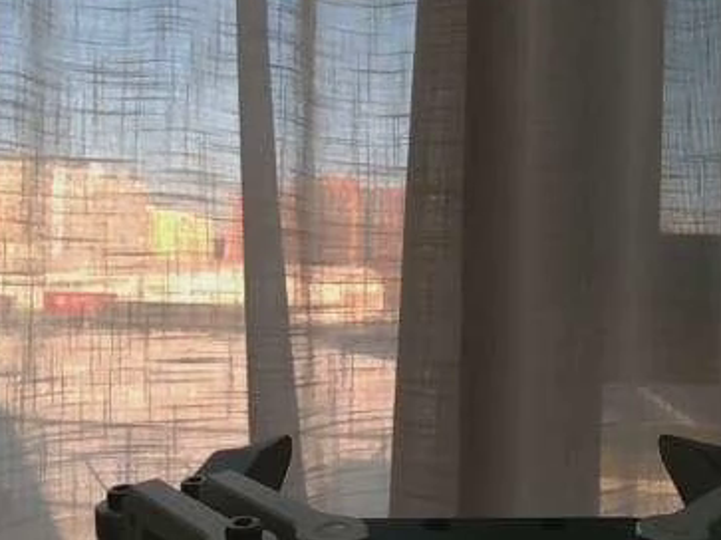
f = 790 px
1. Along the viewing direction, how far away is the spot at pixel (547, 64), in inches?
About 59.1 inches.
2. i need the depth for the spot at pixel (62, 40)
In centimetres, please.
About 174.7 centimetres.
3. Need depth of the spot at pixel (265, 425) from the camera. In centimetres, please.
About 164.3 centimetres.
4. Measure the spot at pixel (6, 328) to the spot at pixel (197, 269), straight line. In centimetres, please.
About 41.7 centimetres.
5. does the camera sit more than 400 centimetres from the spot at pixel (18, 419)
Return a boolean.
False
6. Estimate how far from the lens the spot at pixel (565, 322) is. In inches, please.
About 57.8 inches.
